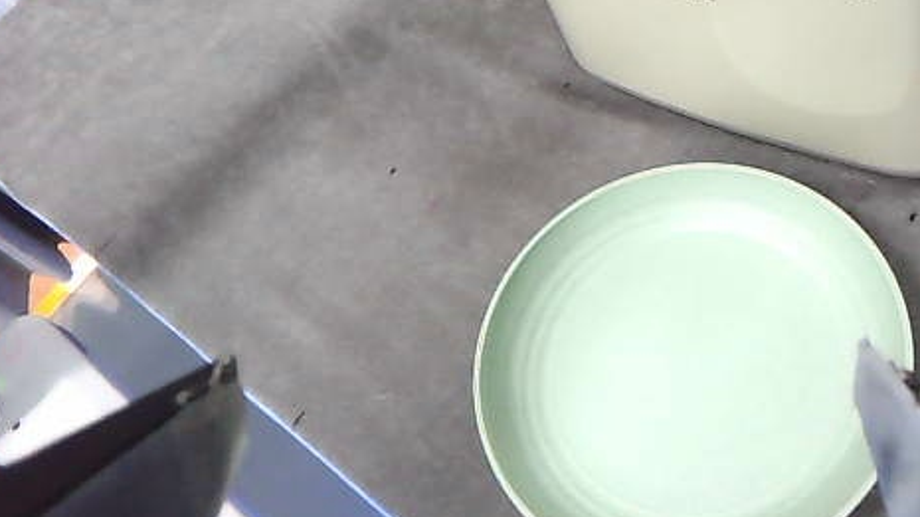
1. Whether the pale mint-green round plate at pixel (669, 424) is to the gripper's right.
Yes.
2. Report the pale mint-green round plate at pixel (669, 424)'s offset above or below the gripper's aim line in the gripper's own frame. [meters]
Down 0.168 meters.
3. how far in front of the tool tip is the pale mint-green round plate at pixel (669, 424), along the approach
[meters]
Around 0.231 meters.
